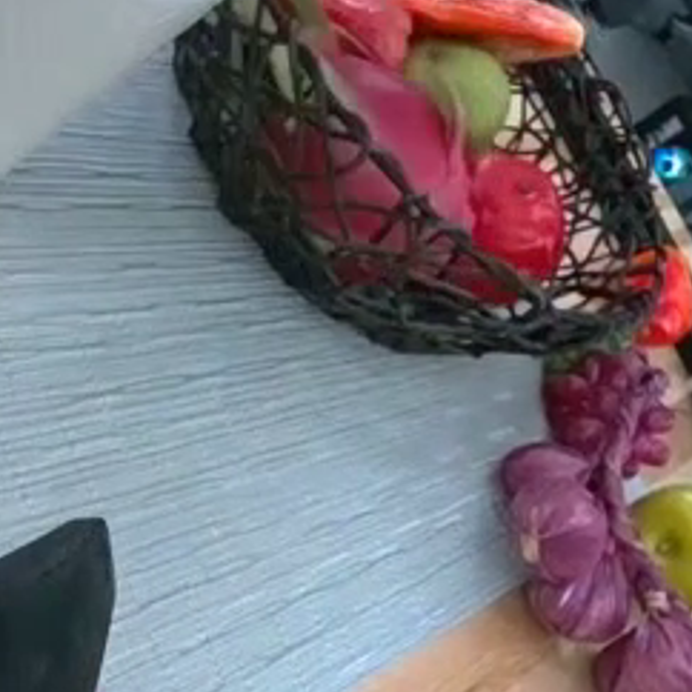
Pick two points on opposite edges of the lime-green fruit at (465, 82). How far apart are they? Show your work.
Real size ≈ 6.1 cm
Opposite edges: (428, 41), (503, 124)
Size in the image = sqrt((503 - 428)^2 + (124 - 41)^2) = 112 px
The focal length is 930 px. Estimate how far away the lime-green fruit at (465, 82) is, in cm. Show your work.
Depth = focal length * real size / size in the image = 930 * 6.1 / 112 = 50.7 cm
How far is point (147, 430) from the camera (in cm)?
34.6
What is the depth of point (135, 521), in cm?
32.5
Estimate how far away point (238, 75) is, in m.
0.367
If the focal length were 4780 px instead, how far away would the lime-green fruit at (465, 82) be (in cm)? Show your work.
Depth = focal length * real size / size in the image = 4780 * 6.1 / 112 = 260.3 cm
